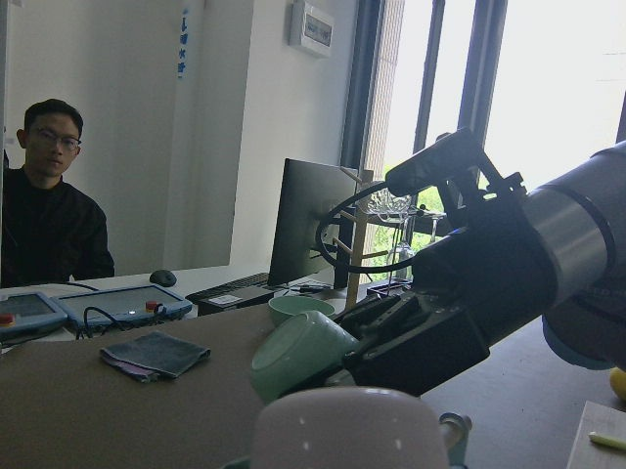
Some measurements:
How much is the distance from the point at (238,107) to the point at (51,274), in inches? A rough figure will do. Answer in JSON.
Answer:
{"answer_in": 52}
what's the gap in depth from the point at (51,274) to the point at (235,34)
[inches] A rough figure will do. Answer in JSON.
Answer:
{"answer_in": 33}
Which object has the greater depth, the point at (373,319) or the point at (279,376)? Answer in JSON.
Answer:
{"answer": "point at (373,319)"}
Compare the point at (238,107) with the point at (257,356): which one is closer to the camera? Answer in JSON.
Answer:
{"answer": "point at (257,356)"}
